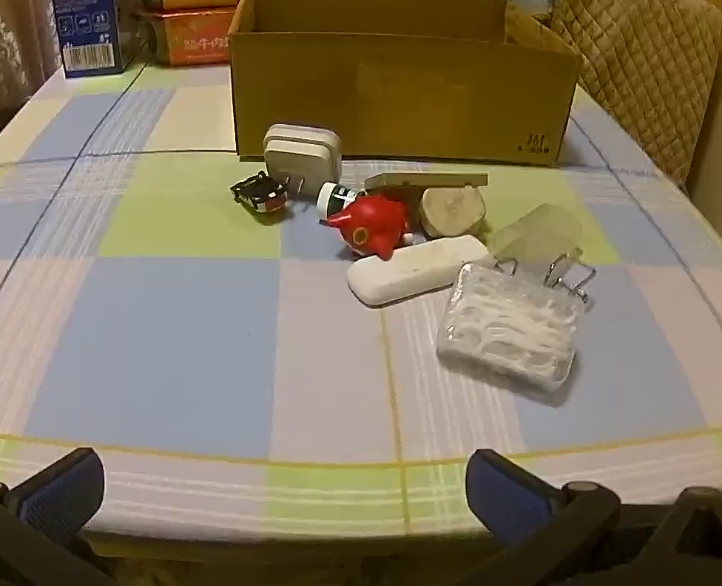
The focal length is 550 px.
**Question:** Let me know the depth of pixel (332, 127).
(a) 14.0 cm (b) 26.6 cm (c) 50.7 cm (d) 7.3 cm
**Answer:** c

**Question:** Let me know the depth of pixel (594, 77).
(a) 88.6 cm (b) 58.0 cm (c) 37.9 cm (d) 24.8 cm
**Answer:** a

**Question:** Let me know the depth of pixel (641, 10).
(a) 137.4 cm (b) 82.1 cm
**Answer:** b

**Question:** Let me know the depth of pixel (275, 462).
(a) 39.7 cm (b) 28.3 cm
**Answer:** b

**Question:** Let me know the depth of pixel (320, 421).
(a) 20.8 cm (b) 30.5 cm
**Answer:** b

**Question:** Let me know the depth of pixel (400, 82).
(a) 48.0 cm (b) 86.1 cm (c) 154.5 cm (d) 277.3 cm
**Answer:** a

